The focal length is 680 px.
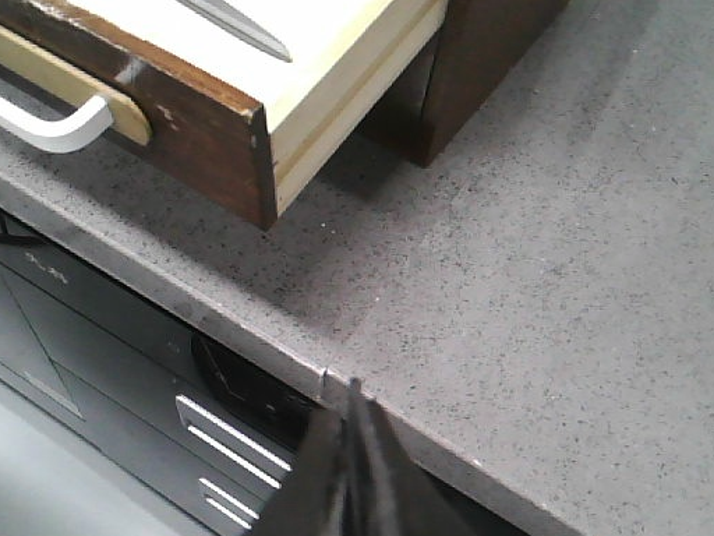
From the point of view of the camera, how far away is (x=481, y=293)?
1.403 ft

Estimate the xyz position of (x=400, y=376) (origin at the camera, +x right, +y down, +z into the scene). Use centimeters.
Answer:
(2.5, 6.1, 39.0)

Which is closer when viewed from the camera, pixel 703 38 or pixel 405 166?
pixel 405 166

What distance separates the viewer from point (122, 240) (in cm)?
42.2

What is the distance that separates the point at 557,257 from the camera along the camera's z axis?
450mm

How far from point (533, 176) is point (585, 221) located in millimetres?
48

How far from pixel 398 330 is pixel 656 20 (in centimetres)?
40.2

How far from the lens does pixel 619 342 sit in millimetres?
418

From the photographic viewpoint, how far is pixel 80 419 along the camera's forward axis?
1123 millimetres

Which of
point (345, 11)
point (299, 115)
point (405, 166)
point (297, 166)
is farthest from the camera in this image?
point (405, 166)

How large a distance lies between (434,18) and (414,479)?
333 millimetres

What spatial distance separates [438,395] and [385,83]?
0.566ft

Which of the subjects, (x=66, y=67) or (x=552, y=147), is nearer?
(x=66, y=67)

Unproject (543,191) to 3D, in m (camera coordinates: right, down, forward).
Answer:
(0.129, -0.053, 0.482)

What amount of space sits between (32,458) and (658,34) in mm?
1172

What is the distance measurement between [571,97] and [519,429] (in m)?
0.29

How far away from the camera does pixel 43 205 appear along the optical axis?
437mm

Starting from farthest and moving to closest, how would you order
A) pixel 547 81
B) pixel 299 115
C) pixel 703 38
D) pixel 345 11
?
pixel 703 38 > pixel 547 81 > pixel 345 11 > pixel 299 115

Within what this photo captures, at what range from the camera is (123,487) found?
1.21 metres

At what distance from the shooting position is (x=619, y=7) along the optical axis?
618 millimetres

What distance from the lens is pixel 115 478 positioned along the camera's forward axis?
3.989 feet

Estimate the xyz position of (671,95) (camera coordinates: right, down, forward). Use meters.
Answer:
(0.249, -0.136, 0.556)

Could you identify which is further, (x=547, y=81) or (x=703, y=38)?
(x=703, y=38)
